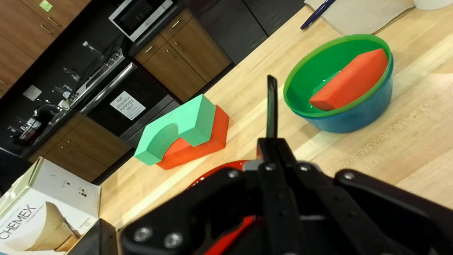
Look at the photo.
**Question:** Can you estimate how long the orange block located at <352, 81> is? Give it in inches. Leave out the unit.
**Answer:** 3.2

